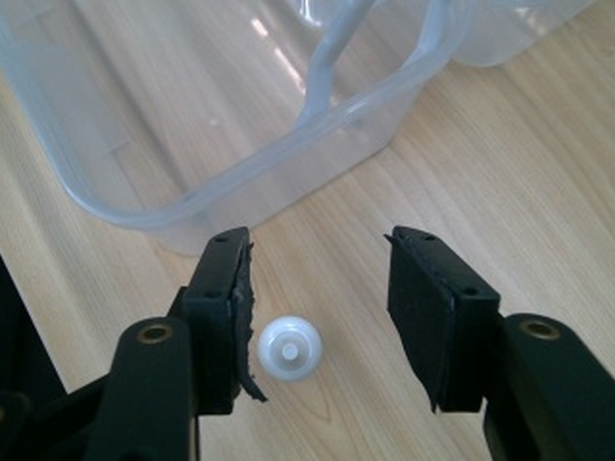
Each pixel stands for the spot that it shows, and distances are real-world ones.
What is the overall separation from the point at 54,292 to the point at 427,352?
9.38 inches

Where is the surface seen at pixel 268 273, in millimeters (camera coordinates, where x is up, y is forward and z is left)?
(-26, 253, 24)

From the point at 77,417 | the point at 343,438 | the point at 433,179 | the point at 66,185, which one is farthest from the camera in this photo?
the point at 433,179

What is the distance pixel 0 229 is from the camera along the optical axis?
0.250m

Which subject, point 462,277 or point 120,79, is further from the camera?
point 120,79

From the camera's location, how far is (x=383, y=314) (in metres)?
0.251

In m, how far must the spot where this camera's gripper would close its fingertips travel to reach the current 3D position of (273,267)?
0.144

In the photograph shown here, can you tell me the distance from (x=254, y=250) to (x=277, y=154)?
102 mm

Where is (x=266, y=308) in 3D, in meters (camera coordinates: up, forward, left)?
(-0.046, 0.248, 0.025)

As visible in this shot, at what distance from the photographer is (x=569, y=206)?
0.274m

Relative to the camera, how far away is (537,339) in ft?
0.220

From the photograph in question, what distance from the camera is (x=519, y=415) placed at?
0.064 meters

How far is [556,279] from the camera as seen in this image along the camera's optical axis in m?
0.262

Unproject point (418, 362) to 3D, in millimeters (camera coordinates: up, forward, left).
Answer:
(-27, 86, -22)

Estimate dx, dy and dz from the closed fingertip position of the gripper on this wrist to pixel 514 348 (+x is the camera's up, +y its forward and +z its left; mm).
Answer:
(-9, -47, -29)

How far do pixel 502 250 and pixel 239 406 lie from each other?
184 mm

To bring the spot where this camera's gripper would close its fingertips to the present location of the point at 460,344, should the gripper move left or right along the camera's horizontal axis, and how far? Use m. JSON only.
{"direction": "right", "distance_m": 0.024}

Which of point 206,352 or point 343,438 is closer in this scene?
point 206,352

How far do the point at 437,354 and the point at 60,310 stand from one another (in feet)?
0.778

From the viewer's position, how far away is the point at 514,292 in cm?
25.9

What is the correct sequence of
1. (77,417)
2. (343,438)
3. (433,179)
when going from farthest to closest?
(433,179)
(343,438)
(77,417)

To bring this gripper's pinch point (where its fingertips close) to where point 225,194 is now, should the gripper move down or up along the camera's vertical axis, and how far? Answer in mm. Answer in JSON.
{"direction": "up", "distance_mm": 23}

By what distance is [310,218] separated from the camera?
26.2 cm

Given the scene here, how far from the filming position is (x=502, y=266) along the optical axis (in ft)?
0.860

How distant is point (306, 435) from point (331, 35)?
0.260 meters

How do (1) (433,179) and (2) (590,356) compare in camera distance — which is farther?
(1) (433,179)

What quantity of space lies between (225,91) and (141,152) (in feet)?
0.230
